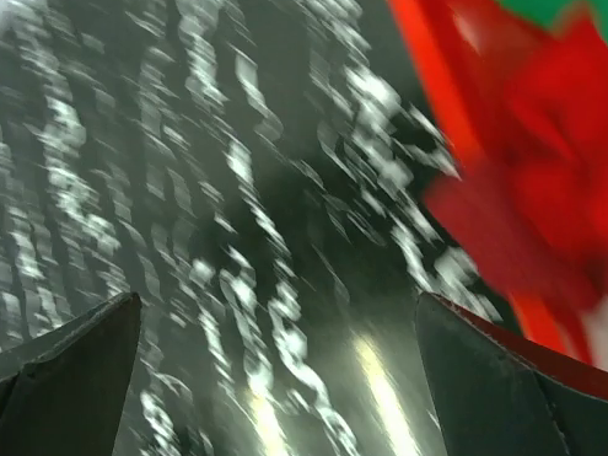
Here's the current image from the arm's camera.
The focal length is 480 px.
Check if the spot at (577, 89) is closer to camera than the spot at (464, 283). -> yes
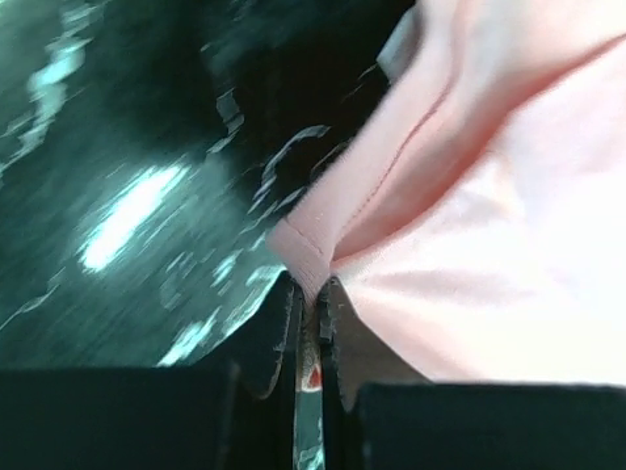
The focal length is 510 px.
Check if the spot at (340, 61) is closer to camera than the spot at (603, 365). -> yes
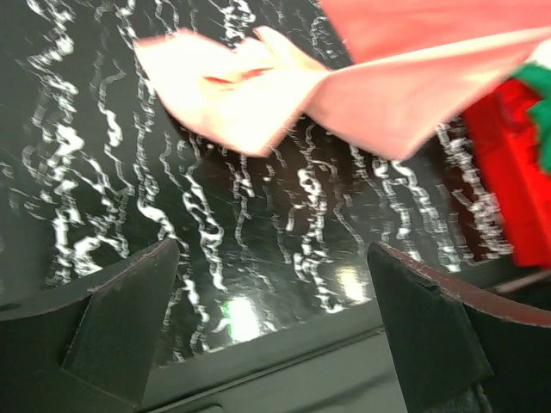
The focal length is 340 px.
Check if the spot at (99, 130) is closer to camera than the spot at (515, 336). -> no
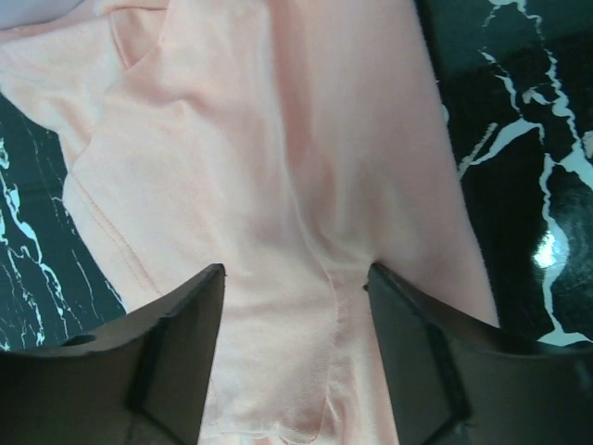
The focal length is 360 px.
Check if the spot at (18, 151) is closer to camera than the spot at (468, 82). -> no
